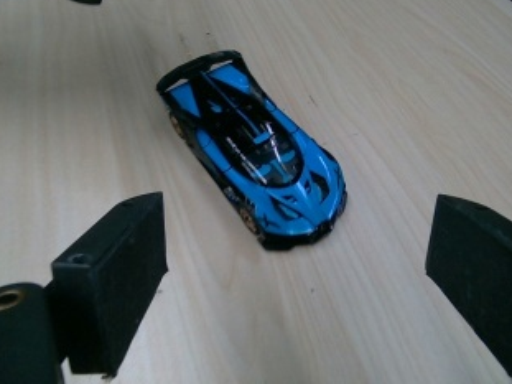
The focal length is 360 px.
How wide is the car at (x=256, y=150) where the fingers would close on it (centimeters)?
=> 6.4
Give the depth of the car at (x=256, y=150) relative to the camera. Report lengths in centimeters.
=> 22.5
